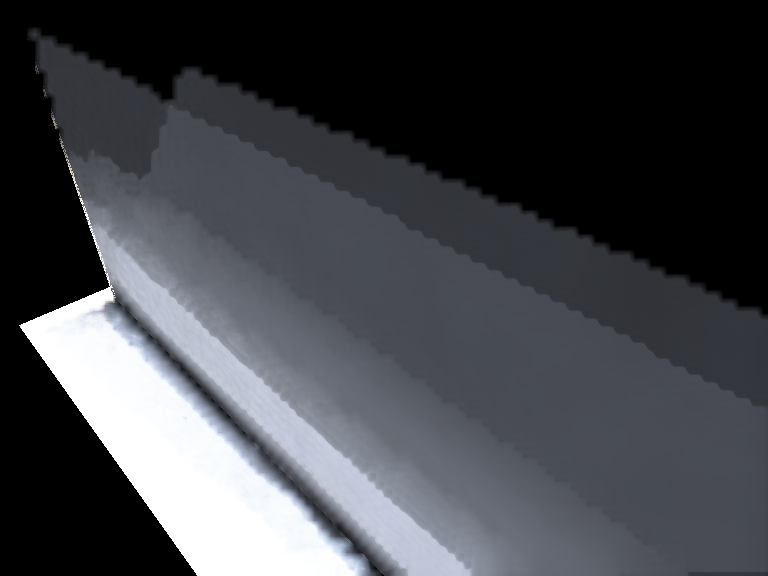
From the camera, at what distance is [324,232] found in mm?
1391

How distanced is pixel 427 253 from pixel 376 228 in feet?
0.465

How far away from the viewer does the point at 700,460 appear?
883mm

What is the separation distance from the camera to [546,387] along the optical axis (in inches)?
41.71

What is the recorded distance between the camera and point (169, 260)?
2313 mm

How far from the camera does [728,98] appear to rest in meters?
0.657

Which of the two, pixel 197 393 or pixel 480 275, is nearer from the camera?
pixel 480 275

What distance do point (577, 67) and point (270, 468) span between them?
6.577 feet

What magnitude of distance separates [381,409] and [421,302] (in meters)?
0.431

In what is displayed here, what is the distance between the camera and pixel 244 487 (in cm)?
231.2

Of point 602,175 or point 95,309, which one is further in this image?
point 95,309

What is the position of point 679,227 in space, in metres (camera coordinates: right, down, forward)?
(0.366, -0.075, 0.758)

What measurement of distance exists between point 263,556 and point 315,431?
0.521 meters

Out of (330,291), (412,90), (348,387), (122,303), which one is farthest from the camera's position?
(122,303)

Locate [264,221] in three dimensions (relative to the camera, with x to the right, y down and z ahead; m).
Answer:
(-0.310, -0.173, 1.591)

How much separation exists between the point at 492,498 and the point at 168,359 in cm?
199.7

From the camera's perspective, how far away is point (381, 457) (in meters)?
1.664

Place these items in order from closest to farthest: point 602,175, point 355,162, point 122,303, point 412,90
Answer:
point 602,175, point 412,90, point 355,162, point 122,303

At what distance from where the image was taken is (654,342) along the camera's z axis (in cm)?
85.6

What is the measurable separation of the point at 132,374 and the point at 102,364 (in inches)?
6.98

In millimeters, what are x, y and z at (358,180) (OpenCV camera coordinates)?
(-50, -213, 1212)

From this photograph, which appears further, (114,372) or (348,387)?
(114,372)

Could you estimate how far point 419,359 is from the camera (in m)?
1.320
